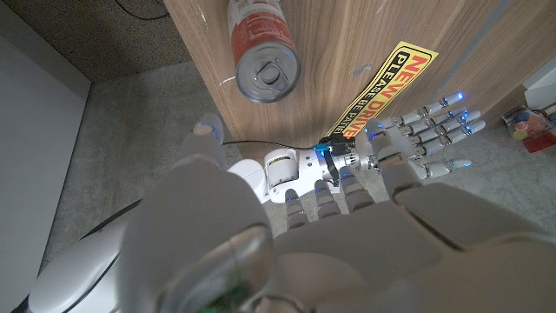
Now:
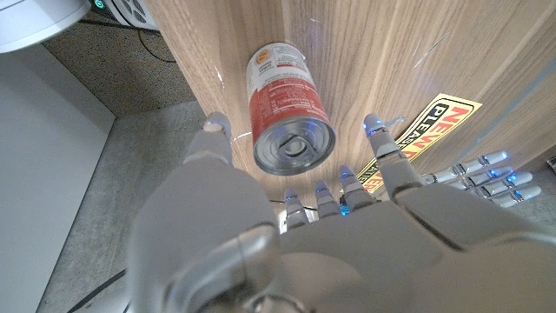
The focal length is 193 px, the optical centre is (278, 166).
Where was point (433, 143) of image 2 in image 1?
[398, 92]
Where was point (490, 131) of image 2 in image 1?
[448, 82]
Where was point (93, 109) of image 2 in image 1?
[65, 72]
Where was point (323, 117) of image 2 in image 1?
[291, 45]
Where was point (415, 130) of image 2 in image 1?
[382, 79]
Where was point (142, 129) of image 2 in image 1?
[123, 95]
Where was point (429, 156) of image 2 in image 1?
[397, 106]
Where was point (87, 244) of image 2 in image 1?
[80, 208]
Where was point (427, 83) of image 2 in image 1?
[389, 30]
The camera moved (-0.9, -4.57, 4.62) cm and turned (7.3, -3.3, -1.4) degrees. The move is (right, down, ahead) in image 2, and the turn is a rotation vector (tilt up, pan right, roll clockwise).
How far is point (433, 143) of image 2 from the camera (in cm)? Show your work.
In image 1: (398, 92)
Lens distortion: small, but non-square pixels can throw off triangulation
Depth by eye ~ 36.9 cm
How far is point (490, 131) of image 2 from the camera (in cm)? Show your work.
In image 1: (448, 82)
Lens distortion: small, but non-square pixels can throw off triangulation
Depth by eye ~ 37.2 cm
